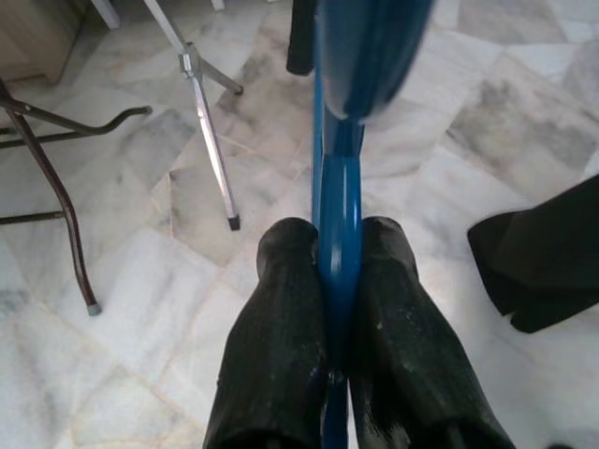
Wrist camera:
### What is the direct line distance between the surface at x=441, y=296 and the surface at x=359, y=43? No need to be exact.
74 centimeters

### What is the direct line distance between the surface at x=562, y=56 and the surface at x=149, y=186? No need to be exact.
110 centimeters

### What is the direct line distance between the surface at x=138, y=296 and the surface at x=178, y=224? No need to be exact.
18 centimeters

